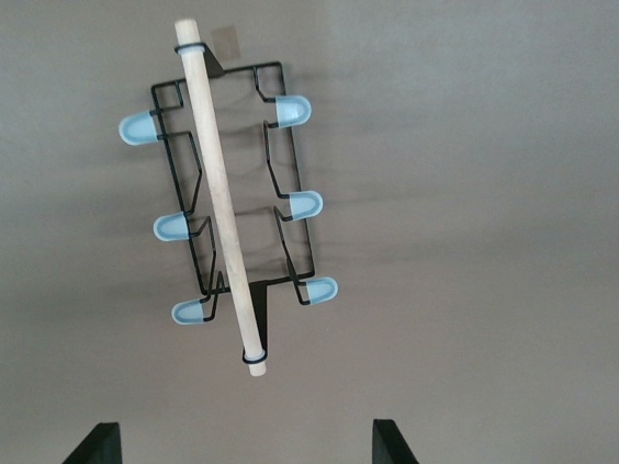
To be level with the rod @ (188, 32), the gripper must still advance 10.2 cm.
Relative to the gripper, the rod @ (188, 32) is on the left.
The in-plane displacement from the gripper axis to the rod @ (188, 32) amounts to 4.1 cm to the left and 19.3 cm up.
